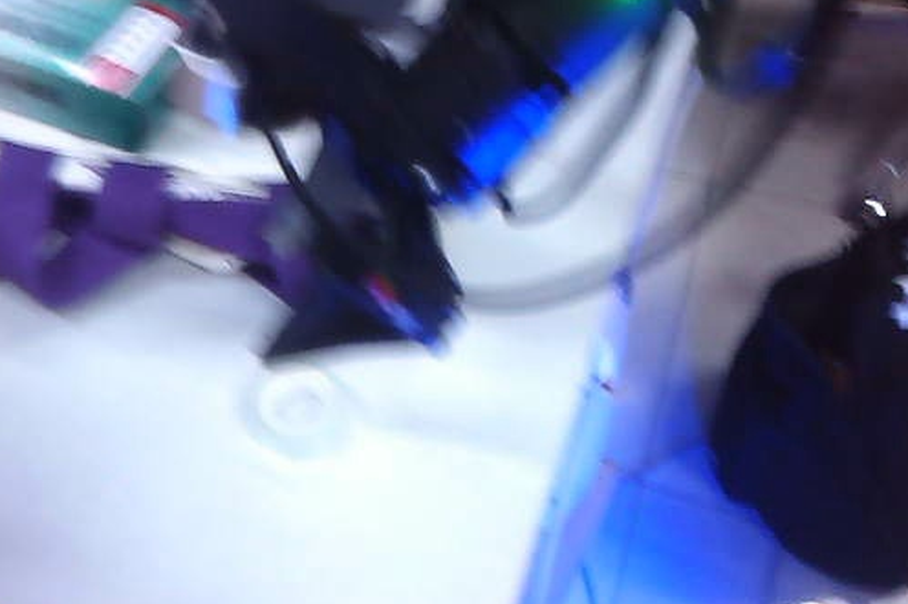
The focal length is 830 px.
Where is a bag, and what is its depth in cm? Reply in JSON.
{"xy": [817, 423], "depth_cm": 76.0}
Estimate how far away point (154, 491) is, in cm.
38.7
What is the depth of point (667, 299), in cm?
109.8
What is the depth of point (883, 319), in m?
0.715
